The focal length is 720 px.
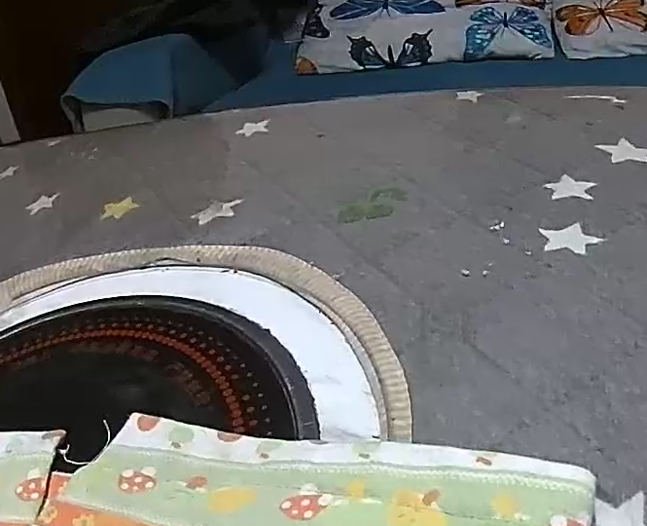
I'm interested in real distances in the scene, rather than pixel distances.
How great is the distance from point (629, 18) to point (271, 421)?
1553mm

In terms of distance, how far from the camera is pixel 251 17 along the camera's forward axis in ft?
5.129

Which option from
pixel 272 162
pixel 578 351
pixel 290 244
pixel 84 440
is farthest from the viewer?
pixel 272 162

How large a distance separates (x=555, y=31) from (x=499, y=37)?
0.438 feet

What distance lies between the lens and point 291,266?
310 mm

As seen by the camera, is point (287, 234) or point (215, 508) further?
point (287, 234)

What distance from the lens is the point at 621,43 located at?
1.469 metres

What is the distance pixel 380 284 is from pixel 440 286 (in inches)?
0.93

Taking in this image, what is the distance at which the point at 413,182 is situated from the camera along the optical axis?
353mm

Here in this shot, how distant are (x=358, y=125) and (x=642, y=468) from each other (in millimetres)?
301

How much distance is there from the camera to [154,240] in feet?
1.197

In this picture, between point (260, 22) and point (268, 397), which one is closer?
point (268, 397)

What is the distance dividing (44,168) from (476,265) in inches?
14.53

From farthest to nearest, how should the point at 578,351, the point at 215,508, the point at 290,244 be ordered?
1. the point at 290,244
2. the point at 578,351
3. the point at 215,508

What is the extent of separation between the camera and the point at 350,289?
0.938 feet

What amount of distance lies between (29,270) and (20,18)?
2.451 meters

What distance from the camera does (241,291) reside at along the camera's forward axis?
0.307 meters

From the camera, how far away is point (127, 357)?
288 mm

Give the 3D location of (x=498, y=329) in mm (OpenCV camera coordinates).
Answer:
(60, 23, 245)

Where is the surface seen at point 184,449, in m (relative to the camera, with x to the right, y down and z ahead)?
(-0.047, 0.059, 0.229)

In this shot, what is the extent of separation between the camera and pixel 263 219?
0.355 m

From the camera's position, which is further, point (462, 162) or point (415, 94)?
point (415, 94)

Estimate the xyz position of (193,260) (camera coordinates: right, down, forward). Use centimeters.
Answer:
(-6.1, -0.2, 33.8)
